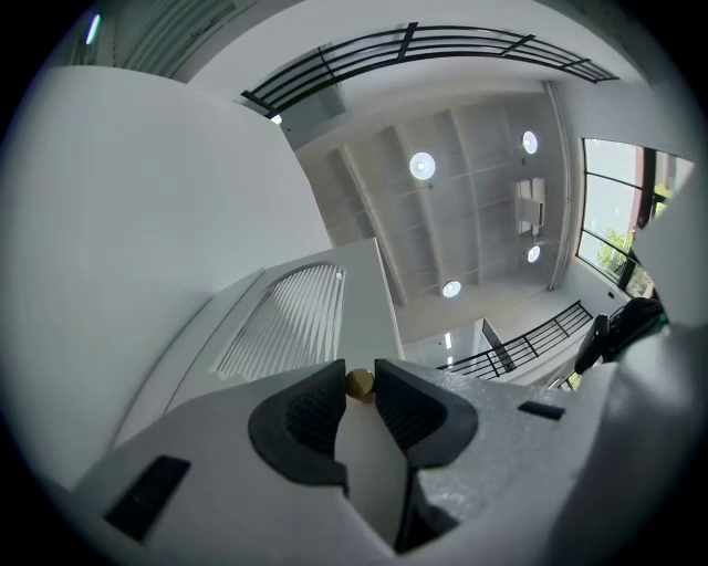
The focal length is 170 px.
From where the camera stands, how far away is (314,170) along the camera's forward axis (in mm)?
3770

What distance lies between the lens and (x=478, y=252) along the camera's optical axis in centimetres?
449.7

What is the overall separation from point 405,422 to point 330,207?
4741mm

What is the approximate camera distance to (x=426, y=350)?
5.621 metres

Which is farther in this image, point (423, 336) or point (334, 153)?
point (423, 336)

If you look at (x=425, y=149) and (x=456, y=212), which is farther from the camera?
(x=456, y=212)

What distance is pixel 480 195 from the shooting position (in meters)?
3.602

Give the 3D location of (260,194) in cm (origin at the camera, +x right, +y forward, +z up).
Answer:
(-57.1, 84.6, 51.4)

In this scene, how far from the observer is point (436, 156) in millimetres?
3267

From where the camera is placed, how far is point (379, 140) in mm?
3297

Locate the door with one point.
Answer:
[290,329]

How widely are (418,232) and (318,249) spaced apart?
3.791m

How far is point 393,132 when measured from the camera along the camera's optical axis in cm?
314.8

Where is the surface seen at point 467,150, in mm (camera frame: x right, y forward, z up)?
(2723, 3037, 3200)

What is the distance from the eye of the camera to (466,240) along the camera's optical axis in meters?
4.363

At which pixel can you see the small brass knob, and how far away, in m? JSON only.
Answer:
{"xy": [360, 383], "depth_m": 0.104}

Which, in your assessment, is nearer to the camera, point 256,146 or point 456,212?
point 256,146

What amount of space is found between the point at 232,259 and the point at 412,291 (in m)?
5.464

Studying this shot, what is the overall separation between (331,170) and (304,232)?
11.295 feet
